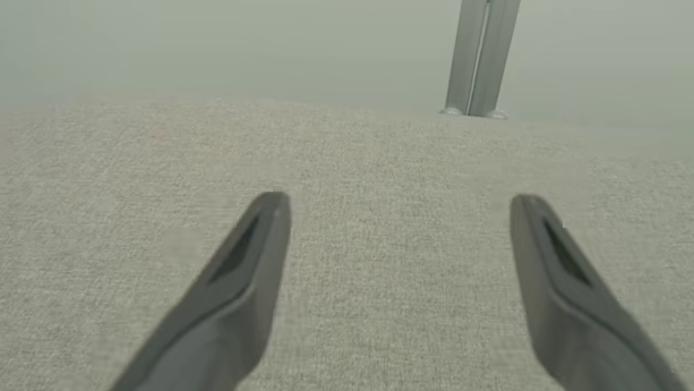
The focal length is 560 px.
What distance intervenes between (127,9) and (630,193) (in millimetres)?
655

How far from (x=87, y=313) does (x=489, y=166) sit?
0.834 ft

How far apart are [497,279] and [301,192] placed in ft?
0.411

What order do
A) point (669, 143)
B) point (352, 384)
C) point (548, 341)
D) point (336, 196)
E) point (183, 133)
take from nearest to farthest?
point (548, 341), point (352, 384), point (336, 196), point (183, 133), point (669, 143)

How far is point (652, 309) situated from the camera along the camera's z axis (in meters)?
0.261

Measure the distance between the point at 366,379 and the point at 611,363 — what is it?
16.6 cm

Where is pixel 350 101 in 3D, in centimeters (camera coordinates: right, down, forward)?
(0.6, -13.3, 77.6)

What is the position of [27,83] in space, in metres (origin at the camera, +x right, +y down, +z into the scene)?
(-0.454, -0.161, 0.803)

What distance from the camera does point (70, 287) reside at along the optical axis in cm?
26.4

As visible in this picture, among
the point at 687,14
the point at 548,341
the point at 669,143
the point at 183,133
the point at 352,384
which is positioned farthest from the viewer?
the point at 687,14

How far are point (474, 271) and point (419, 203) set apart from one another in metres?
0.062

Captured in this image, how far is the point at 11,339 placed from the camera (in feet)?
0.783

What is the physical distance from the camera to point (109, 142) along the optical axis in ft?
1.251

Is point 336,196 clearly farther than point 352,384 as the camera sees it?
Yes

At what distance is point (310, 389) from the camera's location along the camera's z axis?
22.2cm

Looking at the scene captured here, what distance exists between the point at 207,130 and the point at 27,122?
0.133 meters

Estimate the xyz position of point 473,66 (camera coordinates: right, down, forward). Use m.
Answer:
(0.173, -0.176, 0.738)

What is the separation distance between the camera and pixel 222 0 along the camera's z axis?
71.7 centimetres

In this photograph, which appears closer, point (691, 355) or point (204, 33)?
point (691, 355)

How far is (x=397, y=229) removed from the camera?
305 millimetres

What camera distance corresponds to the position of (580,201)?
13.33 inches

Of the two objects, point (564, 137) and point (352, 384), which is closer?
point (352, 384)

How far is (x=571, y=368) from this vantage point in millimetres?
78
